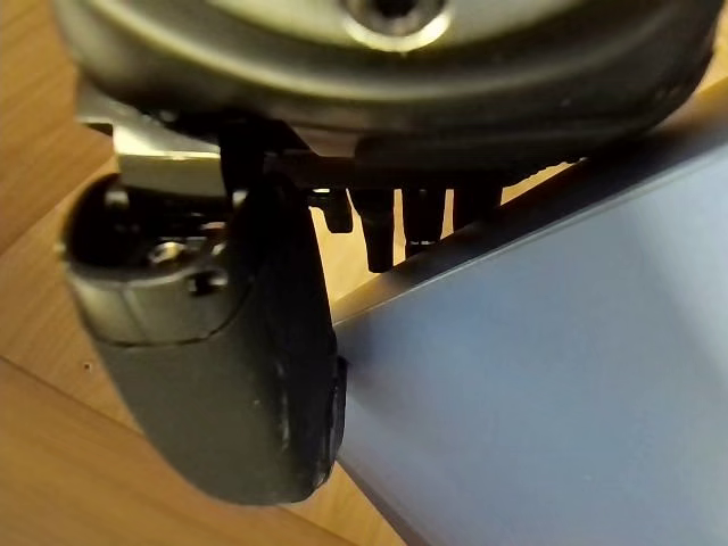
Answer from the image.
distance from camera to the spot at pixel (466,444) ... 102 mm
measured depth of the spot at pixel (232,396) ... 58 mm
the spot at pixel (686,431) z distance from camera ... 64 mm
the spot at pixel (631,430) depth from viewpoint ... 70 mm
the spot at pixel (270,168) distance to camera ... 62 mm
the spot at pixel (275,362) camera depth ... 59 mm
